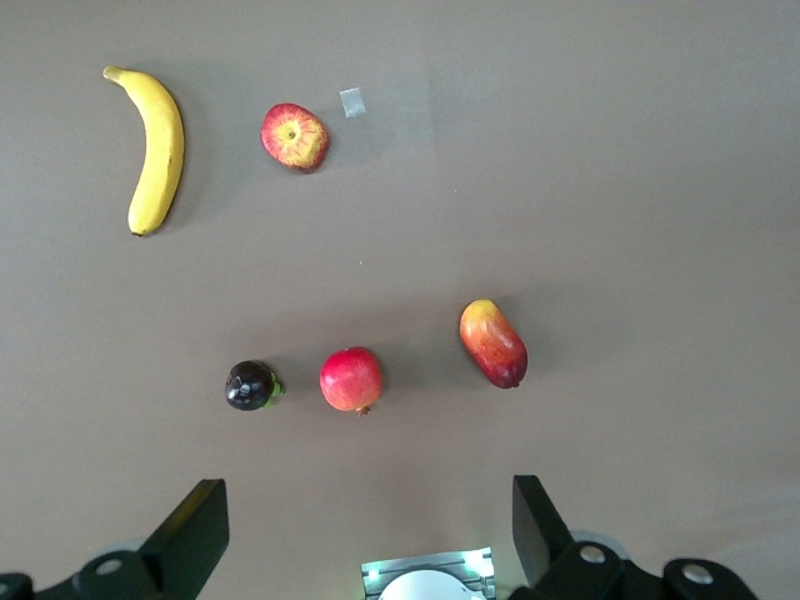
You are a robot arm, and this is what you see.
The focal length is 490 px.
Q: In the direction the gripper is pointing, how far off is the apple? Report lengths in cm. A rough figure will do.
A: Close to 38 cm.
